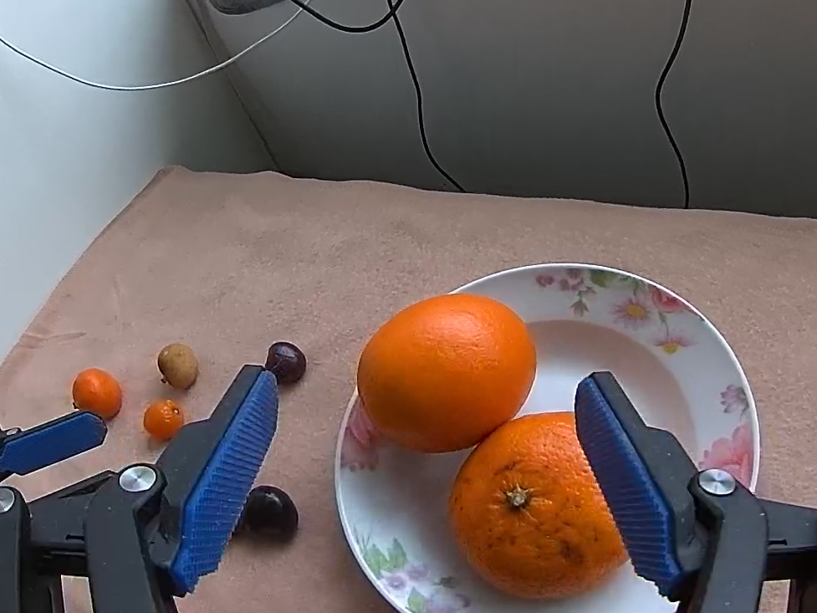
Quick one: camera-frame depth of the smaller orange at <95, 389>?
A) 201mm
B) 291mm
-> B)
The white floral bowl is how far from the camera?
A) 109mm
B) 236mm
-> B)
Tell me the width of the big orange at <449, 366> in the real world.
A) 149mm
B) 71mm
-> B)
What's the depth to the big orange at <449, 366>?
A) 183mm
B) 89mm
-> A)
